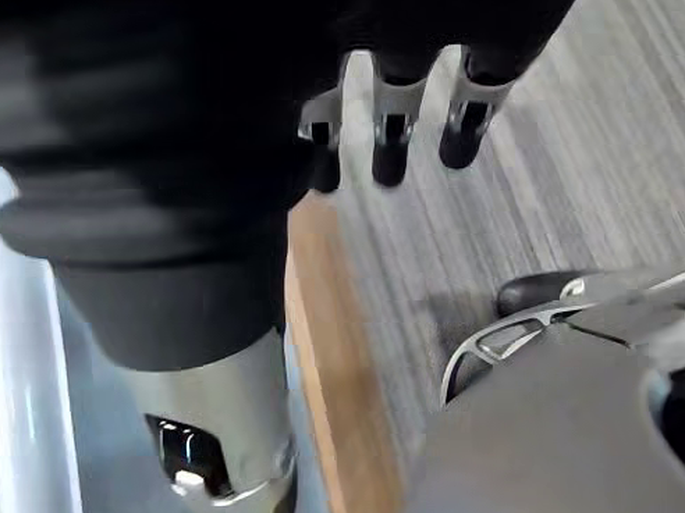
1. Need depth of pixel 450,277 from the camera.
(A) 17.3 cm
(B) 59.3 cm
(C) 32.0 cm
B
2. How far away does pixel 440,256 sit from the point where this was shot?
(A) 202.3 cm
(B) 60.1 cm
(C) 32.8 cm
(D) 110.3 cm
B
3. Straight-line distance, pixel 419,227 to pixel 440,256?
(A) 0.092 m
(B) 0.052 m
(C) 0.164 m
B
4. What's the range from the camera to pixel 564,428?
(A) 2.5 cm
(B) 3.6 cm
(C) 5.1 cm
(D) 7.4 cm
D
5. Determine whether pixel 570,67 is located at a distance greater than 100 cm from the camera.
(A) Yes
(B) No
B
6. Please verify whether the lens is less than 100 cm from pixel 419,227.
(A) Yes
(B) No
A
